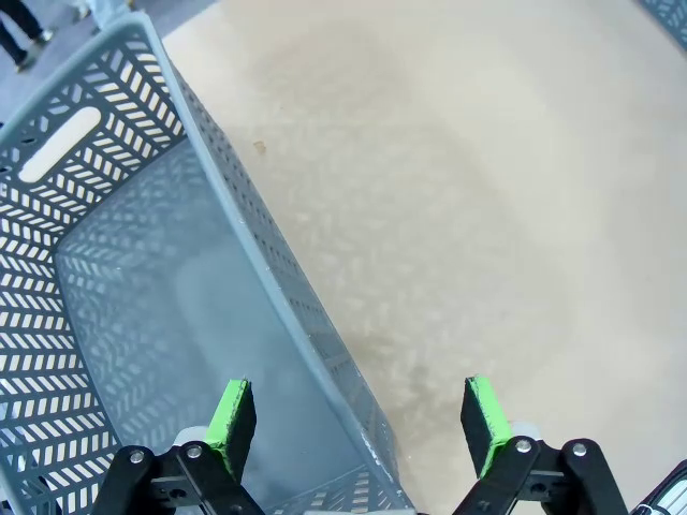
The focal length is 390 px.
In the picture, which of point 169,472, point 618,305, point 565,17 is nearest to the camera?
point 169,472

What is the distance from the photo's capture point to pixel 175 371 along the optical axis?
0.842ft

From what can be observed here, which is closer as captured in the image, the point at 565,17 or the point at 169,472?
the point at 169,472

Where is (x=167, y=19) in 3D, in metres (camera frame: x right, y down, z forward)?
(-0.823, -1.112, 1.465)

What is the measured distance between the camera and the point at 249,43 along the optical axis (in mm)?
306

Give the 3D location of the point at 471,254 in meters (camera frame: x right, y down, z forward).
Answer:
(0.085, -0.001, 0.247)

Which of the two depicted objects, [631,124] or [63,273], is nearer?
[631,124]

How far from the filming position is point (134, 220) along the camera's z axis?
0.928 ft

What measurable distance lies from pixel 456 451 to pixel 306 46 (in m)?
0.330

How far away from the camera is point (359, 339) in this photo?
0.248 m

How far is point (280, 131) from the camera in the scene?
0.283 metres

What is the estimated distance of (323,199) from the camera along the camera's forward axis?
26.8 centimetres

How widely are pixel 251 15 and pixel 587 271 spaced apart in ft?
1.177

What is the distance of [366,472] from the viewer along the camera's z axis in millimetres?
223

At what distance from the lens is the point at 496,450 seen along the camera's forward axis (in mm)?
89

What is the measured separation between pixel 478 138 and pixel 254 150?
0.166 m

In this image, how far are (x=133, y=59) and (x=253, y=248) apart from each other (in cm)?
17.0

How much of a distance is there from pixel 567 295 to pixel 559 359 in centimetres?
4.4

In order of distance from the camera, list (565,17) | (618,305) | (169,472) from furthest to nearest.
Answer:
(565,17), (618,305), (169,472)

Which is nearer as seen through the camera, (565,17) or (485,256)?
(485,256)

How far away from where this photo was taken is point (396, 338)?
0.245 meters

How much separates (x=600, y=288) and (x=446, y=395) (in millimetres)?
131

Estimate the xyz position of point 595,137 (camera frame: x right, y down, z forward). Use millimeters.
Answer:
(195, -91, 246)
